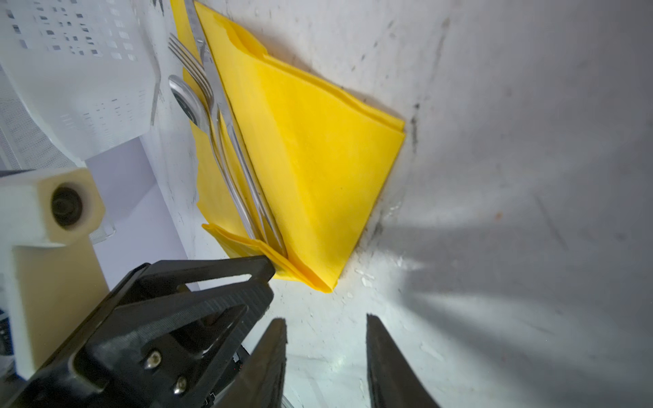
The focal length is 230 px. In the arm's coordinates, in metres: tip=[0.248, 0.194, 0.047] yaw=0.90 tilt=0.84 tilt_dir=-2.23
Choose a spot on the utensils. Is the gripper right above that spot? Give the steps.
Utensils: pixel (238, 148)
Spot straight below the gripper: (367, 286)
Gap right in the image ≈ -0.104 m
Gap up in the image ≈ 0.045 m
Image right, in the arm's axes = (cos(yaw), sin(yaw)) = (cos(0.90), sin(0.90)) = (0.622, 0.783)
Image up, in the arm's axes = (-sin(yaw), cos(yaw)) = (-0.783, 0.622)
Move = gap right · image right + gap up · image up = -0.104 · (0.622, 0.783) + 0.045 · (-0.783, 0.622) = (-0.100, -0.053) m
Target = tip + move = (0.248, 0.194) + (-0.100, -0.053) = (0.148, 0.141) m
Distance to move = √((-0.100)² + (-0.053)²) = 0.113 m
Lined up (within 0.02 m)? 0.113 ≥ 0.02, so no
